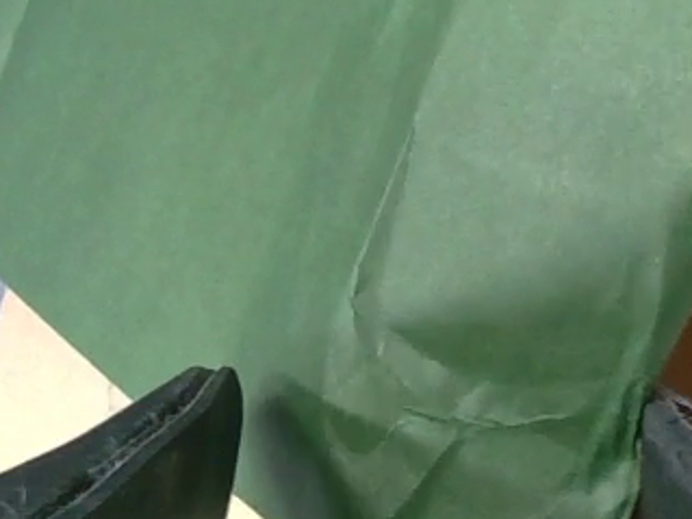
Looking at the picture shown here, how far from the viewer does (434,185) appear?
5.62 inches

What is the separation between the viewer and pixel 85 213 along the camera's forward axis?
21.5cm

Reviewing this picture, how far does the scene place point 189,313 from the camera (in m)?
0.184

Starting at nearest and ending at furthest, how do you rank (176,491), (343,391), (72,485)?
(72,485), (176,491), (343,391)

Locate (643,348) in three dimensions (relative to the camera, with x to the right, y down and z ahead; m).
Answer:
(0.039, 0.012, 0.118)

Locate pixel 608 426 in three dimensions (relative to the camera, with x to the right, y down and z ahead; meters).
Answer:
(0.035, 0.022, 0.121)

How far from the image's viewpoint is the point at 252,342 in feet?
0.555

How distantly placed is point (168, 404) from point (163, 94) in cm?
9.2

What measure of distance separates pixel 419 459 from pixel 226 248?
61 millimetres

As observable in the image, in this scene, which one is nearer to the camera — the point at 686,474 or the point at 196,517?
the point at 686,474

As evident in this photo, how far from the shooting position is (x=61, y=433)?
1.365ft

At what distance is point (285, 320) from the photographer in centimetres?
16.3

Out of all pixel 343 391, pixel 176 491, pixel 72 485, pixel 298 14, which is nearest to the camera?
pixel 72 485

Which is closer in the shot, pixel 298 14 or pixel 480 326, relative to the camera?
pixel 480 326

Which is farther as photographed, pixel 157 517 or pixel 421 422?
pixel 421 422

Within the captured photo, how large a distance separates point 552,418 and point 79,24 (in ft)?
0.515

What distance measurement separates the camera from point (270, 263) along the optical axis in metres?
0.169

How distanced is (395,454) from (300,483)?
0.86 inches

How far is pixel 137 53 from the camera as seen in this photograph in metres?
0.209

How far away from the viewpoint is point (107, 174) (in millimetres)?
210

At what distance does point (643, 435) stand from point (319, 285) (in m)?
0.061

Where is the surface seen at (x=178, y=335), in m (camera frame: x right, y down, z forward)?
(-0.031, 0.014, 0.185)

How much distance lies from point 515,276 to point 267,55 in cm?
7.4
